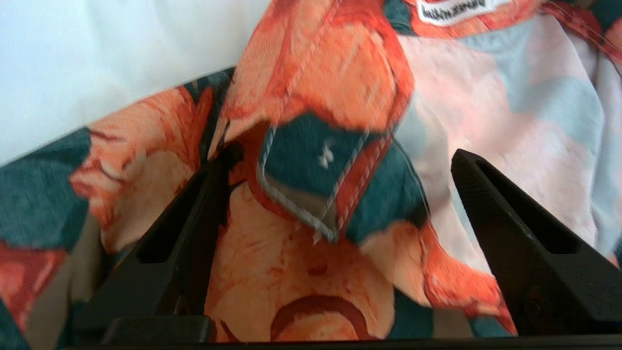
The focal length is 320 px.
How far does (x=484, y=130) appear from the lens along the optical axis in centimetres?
17.9

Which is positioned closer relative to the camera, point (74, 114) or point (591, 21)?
point (74, 114)

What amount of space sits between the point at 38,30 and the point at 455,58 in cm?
19.9

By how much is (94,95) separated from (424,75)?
0.522ft

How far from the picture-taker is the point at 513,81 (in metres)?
0.193

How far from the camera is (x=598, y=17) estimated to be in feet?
0.681

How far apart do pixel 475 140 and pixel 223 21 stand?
14.7 centimetres

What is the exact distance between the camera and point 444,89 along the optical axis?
176 millimetres

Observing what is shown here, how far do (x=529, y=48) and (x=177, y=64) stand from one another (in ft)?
0.687

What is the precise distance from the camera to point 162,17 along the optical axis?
0.143m

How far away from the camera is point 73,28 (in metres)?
0.130

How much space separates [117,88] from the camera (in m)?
0.131

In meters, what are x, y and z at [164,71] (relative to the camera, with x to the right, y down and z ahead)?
(-0.065, -0.047, 0.138)

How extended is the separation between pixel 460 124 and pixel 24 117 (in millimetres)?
200

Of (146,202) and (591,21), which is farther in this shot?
(591,21)

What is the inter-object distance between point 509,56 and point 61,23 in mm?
235

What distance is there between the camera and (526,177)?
17.3 centimetres

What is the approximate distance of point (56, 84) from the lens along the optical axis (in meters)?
0.123

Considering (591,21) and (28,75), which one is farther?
(591,21)

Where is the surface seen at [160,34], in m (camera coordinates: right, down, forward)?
(-0.068, -0.065, 0.141)

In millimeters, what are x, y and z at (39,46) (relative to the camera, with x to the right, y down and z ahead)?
(-108, -52, 124)
